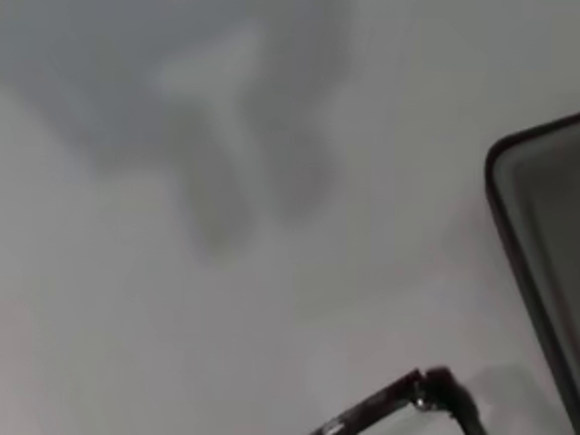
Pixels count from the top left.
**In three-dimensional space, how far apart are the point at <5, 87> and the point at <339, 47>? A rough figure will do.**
approx. 7 cm

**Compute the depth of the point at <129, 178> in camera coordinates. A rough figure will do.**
approx. 26 cm

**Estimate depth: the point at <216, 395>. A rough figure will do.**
approx. 24 cm

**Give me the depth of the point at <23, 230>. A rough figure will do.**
approx. 26 cm

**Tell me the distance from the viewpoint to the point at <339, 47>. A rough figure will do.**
approx. 26 cm

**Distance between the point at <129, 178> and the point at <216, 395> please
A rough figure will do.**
approx. 5 cm

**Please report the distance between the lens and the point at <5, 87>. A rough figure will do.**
approx. 26 cm

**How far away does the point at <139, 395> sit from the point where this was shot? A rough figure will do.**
approx. 24 cm

